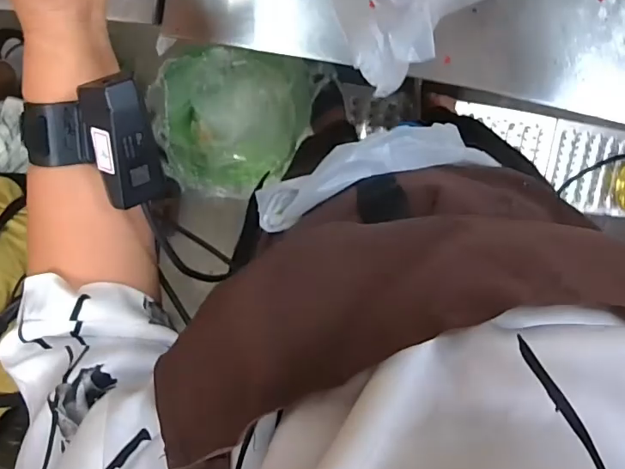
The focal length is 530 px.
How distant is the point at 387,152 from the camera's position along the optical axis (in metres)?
0.432

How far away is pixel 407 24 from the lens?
13.36 inches

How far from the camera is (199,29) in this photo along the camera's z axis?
1.723 feet

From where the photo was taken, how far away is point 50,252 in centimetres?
29.9

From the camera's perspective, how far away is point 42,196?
28.9 centimetres

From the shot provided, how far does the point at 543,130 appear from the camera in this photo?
134.7 cm

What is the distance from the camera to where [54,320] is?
0.924 ft

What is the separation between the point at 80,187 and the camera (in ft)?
0.948

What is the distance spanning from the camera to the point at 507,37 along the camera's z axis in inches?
18.29
